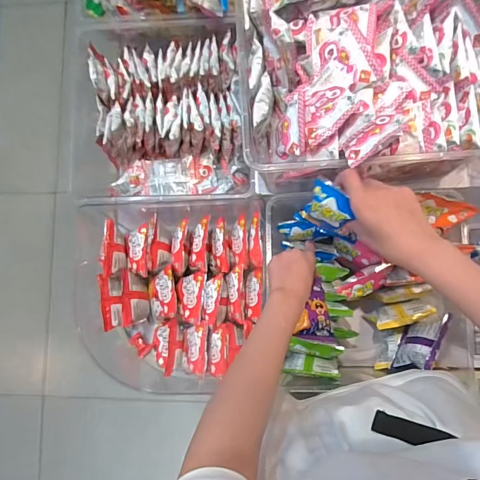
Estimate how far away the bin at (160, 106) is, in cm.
67.3
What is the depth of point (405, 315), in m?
0.611
